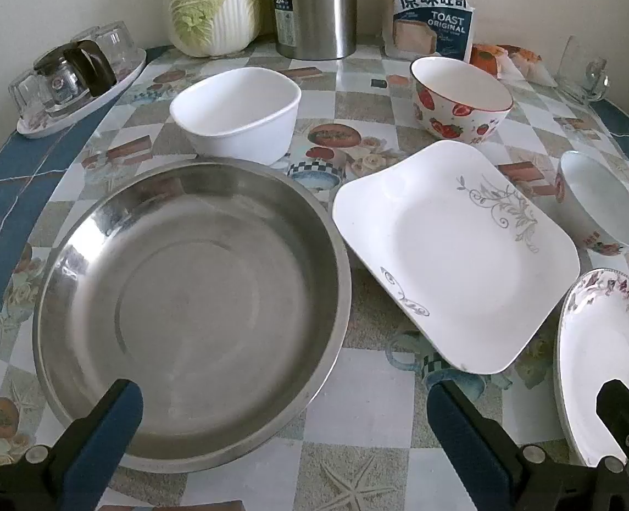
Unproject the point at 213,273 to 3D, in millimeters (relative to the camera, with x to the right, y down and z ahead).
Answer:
(-75, 13, 244)

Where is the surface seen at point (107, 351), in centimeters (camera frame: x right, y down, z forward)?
(-15.2, 6.9, 20.8)

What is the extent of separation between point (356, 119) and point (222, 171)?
16.8 cm

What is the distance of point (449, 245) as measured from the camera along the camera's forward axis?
0.823 feet

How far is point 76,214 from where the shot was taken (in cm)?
28.5

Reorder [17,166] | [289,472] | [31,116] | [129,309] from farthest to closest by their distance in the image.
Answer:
[31,116] → [17,166] → [129,309] → [289,472]

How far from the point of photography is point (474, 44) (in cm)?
42.9

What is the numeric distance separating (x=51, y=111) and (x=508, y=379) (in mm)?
678

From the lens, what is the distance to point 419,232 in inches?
10.09

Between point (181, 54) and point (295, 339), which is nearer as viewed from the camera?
point (295, 339)

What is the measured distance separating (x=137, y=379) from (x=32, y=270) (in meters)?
0.184

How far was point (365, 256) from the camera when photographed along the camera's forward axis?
221 millimetres

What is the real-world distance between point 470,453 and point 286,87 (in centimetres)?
30.7

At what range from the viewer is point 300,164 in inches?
12.18

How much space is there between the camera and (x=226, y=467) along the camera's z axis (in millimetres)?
169

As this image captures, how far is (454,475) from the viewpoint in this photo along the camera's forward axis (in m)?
0.164

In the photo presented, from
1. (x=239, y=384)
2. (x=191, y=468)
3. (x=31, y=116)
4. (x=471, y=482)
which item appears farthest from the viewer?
(x=31, y=116)

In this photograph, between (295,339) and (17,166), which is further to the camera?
(17,166)

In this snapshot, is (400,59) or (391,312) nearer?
(391,312)

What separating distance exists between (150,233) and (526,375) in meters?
0.322

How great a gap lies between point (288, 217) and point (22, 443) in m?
0.287

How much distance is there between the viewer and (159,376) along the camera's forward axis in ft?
0.657

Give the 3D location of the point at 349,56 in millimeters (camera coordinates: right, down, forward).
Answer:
(60, -305, 451)
